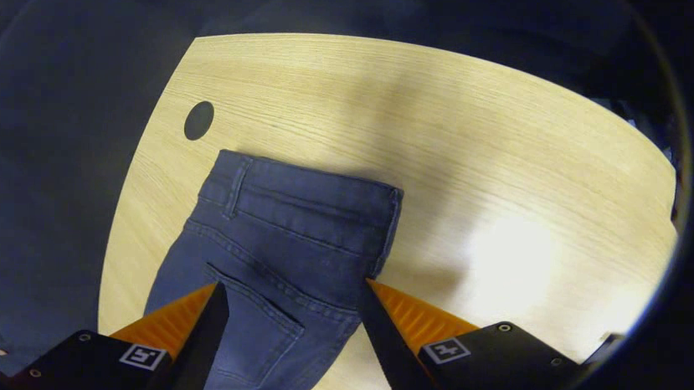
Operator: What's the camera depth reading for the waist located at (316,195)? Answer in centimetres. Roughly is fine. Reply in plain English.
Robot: Somewhere near 21 cm.
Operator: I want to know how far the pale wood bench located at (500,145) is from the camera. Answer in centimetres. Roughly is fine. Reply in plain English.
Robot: Looks like 20 cm.
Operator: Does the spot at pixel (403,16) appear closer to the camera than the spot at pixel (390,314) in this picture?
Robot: no
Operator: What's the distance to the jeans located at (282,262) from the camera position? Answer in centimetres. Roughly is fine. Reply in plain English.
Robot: The camera is 21 cm from the jeans located at (282,262).
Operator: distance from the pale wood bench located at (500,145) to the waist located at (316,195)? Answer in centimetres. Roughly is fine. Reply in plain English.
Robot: Estimated: 16 cm.
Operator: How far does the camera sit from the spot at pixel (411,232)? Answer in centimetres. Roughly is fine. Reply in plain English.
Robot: Somewhere near 21 cm.
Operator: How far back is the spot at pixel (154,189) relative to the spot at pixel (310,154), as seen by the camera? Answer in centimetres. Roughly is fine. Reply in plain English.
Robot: The spot at pixel (154,189) is farther by 7 cm.
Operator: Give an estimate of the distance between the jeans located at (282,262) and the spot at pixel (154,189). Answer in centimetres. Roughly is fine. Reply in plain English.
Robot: My estimate is 25 cm.
